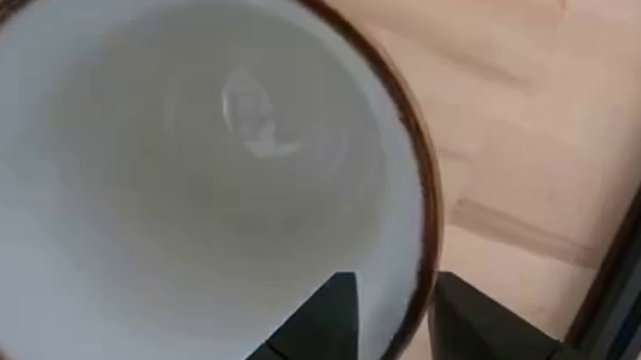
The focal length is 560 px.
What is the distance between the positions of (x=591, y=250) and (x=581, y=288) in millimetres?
18

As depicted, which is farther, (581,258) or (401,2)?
(581,258)

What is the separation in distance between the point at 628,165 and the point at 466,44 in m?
0.084

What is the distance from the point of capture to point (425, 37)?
0.695 ft

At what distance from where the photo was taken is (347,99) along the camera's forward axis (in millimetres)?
211

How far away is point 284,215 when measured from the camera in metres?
0.222

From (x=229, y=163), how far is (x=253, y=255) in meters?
0.037

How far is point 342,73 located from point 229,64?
4.1 cm

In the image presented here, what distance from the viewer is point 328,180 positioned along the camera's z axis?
217 mm

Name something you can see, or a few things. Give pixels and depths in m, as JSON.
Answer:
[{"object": "white mug", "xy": [172, 167], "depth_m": 0.211}]

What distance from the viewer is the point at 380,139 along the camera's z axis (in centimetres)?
21.0

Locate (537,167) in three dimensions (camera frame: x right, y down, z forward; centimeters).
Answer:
(8.9, -0.5, 22.4)

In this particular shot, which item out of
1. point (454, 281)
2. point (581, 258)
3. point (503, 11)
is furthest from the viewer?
point (581, 258)

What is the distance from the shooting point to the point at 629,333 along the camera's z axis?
22.9 cm

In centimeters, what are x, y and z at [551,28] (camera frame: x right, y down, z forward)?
(8.8, -5.8, 21.0)

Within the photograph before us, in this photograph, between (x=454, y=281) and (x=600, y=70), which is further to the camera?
(x=600, y=70)

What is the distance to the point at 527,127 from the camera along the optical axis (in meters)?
0.220

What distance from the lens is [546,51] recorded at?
212mm
